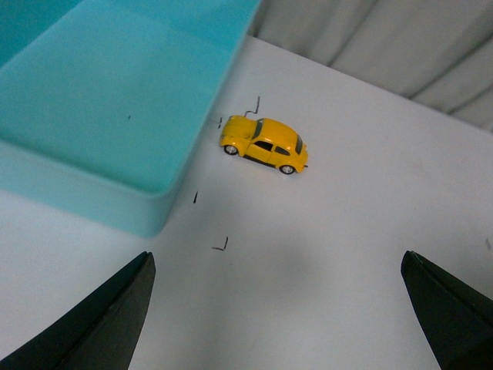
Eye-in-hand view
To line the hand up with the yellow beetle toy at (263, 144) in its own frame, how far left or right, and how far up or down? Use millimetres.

In the gripper's frame, pointing the fingers straight at the yellow beetle toy at (263, 144) calls for a shift of 11 millimetres right and 58 millimetres down.

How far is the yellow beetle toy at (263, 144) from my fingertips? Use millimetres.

Straight-line range from the fingertips to the yellow beetle toy at (263, 144): 249 millimetres.

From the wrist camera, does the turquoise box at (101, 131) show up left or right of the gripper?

In the photo, the turquoise box at (101, 131) is found to the left of the gripper.

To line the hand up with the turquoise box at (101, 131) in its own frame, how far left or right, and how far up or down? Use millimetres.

The in-plane displacement from the gripper axis to the turquoise box at (101, 131) amounts to 158 millimetres left and 37 millimetres down.

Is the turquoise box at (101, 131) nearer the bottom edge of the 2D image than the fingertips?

No.

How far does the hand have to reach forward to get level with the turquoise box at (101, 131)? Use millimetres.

The remaining forward travel before the fingers are even with the turquoise box at (101, 131) is 227 millimetres.

